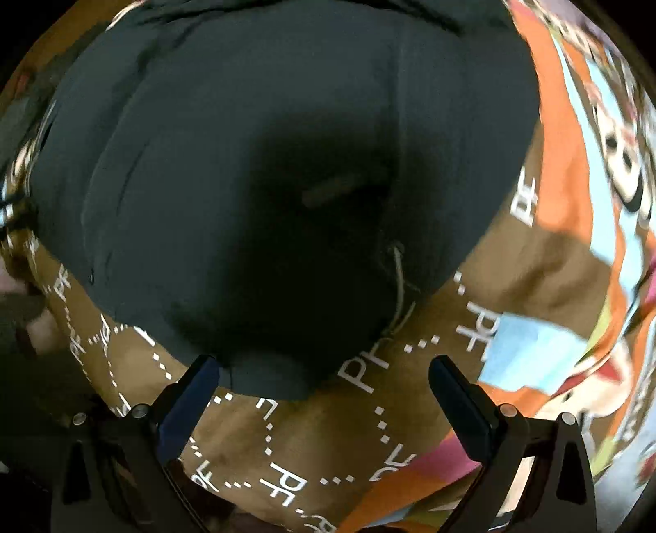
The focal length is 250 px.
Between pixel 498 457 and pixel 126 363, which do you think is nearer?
pixel 498 457

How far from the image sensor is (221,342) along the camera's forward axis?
0.431ft

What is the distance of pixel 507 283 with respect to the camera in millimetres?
132

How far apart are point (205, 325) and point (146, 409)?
7.2cm

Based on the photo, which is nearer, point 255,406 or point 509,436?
point 509,436

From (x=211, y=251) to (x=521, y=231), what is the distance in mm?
200

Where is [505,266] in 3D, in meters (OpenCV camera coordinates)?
(0.119, -0.013, 0.134)

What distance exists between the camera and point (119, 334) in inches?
6.50

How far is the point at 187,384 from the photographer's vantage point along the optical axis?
0.082 m

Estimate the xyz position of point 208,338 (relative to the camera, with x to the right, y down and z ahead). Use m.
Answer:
(-0.066, 0.030, 0.131)

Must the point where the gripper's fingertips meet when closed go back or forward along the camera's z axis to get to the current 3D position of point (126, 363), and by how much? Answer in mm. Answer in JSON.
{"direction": "forward", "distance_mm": 35}

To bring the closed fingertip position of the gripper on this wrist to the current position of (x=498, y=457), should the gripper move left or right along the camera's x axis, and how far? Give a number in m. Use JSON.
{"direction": "right", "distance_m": 0.044}

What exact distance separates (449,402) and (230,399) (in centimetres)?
14.1

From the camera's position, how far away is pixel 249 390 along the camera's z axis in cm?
13.5

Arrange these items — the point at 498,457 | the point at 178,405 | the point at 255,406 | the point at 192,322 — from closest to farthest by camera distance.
the point at 498,457, the point at 178,405, the point at 192,322, the point at 255,406

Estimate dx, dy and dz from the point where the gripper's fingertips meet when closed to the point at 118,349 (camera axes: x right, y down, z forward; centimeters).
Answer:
(-18.5, 2.0, 3.6)

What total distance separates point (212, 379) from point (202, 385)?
1.1 cm

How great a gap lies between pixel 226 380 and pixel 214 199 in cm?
10.3

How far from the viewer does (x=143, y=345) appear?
16.3cm

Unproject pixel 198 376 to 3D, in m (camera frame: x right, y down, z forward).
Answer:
(-0.052, 0.037, 0.090)

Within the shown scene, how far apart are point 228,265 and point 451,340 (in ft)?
0.433

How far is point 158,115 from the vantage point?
0.389ft

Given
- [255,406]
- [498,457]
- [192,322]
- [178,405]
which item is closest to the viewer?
[498,457]

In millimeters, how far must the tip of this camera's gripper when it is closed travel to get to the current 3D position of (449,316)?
77

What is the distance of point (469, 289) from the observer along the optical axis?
13.7 cm

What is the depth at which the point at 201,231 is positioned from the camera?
4.90 inches

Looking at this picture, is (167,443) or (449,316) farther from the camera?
(449,316)
